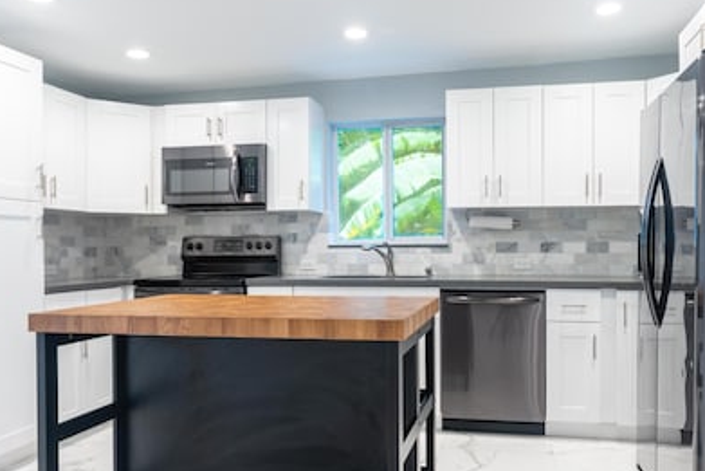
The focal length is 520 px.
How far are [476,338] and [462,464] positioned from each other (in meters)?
0.75

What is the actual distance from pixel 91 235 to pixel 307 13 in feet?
8.98

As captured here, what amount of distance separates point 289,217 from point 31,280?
70.9 inches

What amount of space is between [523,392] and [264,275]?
223 cm

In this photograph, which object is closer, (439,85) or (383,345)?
(383,345)

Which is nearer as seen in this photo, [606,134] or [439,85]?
[606,134]

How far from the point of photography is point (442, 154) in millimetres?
4067

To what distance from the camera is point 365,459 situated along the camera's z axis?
1.95 m

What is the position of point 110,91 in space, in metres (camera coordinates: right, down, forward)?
(-1.96, -1.19, 4.58)

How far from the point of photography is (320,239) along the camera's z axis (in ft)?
14.0

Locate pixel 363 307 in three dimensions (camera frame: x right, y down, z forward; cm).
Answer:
(5, 25, 183)

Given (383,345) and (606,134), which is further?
(606,134)

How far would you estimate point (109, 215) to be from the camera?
4.69 m

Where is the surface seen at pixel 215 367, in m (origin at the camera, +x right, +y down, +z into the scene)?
(-0.53, 0.52, 2.13)

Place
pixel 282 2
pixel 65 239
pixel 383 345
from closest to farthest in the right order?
pixel 383 345 → pixel 282 2 → pixel 65 239

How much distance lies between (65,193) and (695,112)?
3855 mm

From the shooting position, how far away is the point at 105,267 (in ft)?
15.3

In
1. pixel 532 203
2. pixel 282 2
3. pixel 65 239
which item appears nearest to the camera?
pixel 282 2

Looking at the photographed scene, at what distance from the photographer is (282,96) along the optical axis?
4.30 meters

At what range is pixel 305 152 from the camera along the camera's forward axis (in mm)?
3952

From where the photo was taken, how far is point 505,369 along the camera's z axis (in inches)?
122

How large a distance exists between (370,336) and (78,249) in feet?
12.0

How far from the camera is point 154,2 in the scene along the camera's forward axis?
2.88m
